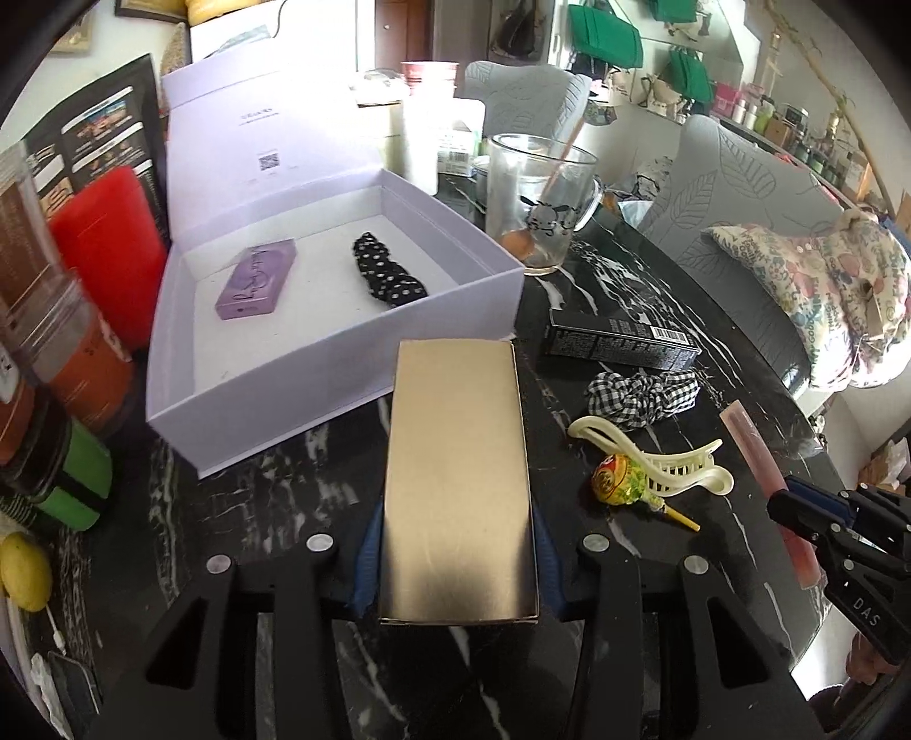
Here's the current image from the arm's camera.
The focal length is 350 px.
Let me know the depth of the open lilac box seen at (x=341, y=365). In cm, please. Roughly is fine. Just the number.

17

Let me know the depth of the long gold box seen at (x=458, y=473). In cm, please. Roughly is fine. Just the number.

10

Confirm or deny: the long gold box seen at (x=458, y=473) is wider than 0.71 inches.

yes

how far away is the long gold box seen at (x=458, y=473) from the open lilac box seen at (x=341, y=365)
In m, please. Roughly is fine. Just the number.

0.09

